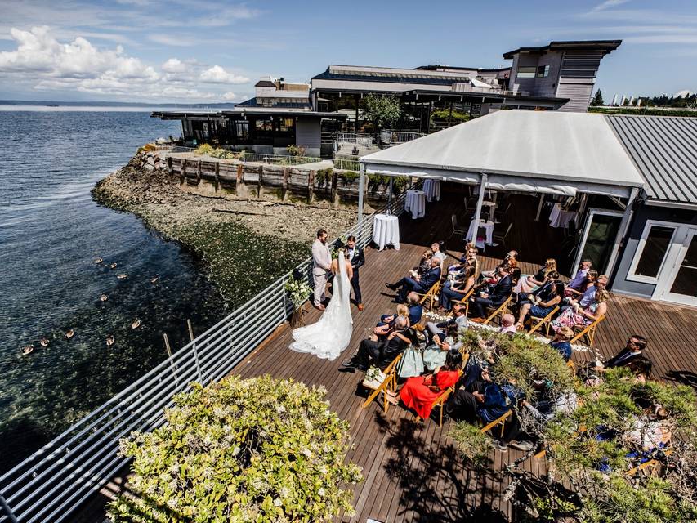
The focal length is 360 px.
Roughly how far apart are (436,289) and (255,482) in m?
7.10

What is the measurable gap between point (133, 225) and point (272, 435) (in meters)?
26.8

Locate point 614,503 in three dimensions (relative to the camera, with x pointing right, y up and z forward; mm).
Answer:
(1781, -1625, 2380)

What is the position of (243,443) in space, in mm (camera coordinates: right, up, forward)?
(-988, -1718, 3383)

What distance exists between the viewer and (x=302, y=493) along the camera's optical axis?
3033 mm

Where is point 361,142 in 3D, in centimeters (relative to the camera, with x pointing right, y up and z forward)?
(108, 981, 2946)

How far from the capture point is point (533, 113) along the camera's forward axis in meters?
13.5

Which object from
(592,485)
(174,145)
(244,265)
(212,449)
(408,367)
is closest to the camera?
(592,485)

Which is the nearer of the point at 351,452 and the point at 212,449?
the point at 212,449

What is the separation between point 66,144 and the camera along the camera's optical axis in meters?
72.7

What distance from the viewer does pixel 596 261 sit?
403 inches

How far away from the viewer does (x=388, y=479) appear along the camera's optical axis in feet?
16.3

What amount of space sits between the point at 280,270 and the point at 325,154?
61.1ft

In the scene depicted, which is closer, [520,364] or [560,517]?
[560,517]

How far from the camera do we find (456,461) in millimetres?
5218

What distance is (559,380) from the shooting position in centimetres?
324

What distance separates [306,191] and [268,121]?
13.3 m

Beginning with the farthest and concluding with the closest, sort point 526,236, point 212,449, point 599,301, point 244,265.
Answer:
point 244,265, point 526,236, point 599,301, point 212,449

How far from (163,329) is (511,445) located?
39.9 feet

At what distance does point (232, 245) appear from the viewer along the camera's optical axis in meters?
20.9

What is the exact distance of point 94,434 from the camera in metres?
4.64

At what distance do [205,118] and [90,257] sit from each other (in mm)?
21596
